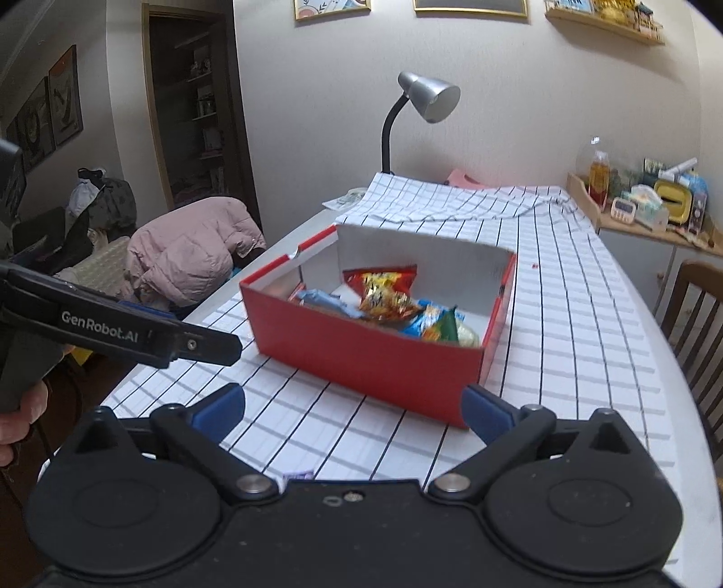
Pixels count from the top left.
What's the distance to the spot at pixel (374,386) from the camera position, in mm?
343 millimetres.
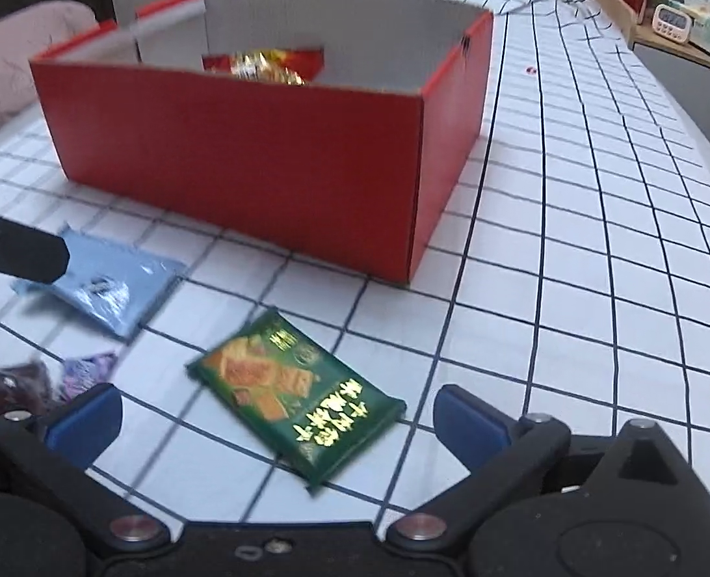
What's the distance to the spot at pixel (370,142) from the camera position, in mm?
203 millimetres.
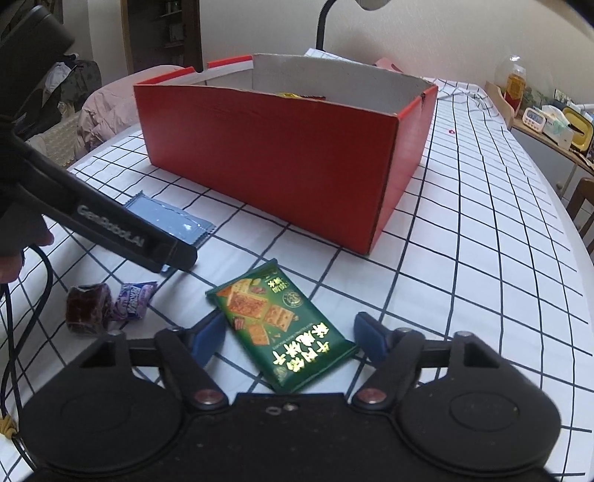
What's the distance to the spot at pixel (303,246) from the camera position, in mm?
211 millimetres.
